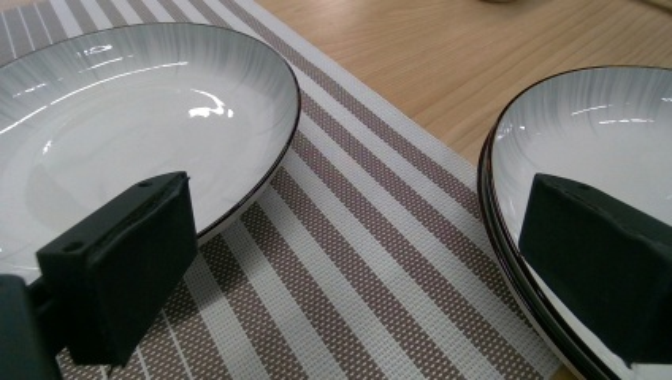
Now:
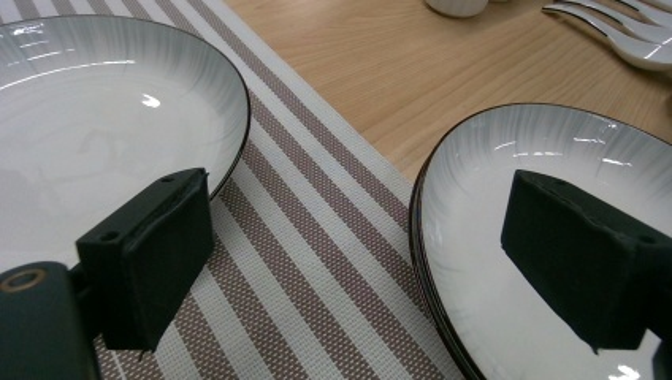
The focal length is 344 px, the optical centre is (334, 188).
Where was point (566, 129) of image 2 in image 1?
[649, 91]
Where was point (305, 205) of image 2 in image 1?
[359, 189]
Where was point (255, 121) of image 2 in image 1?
[303, 112]
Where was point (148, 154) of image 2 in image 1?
[200, 147]
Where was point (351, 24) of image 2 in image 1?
[391, 17]
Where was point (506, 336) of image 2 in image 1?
hidden
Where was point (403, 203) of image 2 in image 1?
[464, 184]
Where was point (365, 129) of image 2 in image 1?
[415, 113]
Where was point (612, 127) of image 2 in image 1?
out of view
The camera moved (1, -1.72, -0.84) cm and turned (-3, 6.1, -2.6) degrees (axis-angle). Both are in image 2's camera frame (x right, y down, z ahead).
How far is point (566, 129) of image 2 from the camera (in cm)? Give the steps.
Same point in image 1: (649, 91)
Lens distortion: small
Corrected for the turn = (649, 91) rotated by (3, -6.1, 2.6) degrees = (595, 93)
Disparity in y = 93 − 129 = -36 px
Pixels from centre = 93 − 188 = -95 px
Depth = (focal length × move down − pixels from centre × move ahead) ÷ disparity = (344 × (-1.72) − (-95) × (-0.84)) ÷ (-36) = (-591.68 − 79.8) ÷ (-36) = -671.48 ÷ (-36) = 18.7 cm
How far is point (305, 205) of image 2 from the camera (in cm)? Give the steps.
Same point in image 1: (359, 189)
Lens distortion: small
Corrected for the turn = (359, 189) rotated by (3, -6.1, 2.6) degrees = (323, 171)
Disparity in y = 171 − 205 = -34 px
Pixels from centre = 171 − 188 = -17 px
Depth = (focal length × move down − pixels from centre × move ahead) ÷ disparity = (344 × (-1.72) − (-17) × (-0.84)) ÷ (-34) = (-591.68 − 14.28) ÷ (-34) = -605.96 ÷ (-34) = 17.8 cm
